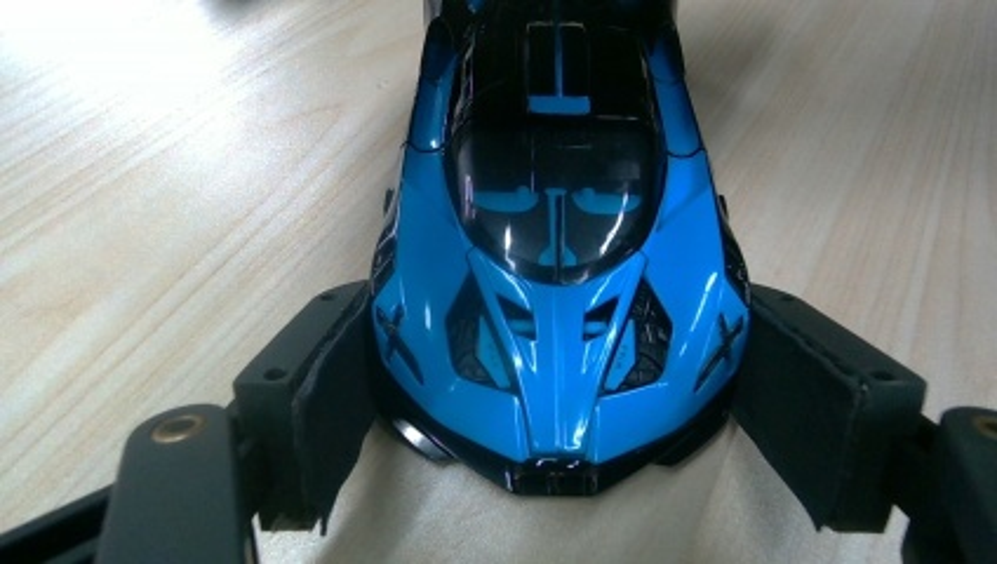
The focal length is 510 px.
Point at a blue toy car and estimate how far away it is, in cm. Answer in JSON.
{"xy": [558, 276], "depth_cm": 8.1}
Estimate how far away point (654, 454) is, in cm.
7.8
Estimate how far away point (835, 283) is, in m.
0.118
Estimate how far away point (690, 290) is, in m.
0.080
